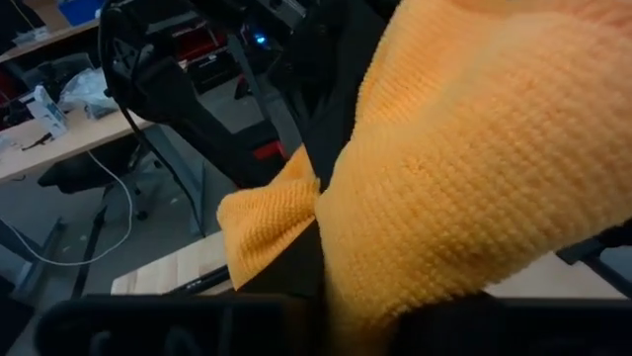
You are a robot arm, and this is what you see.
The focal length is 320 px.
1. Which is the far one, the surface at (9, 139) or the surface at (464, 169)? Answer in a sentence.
I'd go with the surface at (9, 139).
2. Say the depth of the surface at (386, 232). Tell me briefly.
Approximately 0.06 m.
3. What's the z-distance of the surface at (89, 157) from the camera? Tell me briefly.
1.71 m.
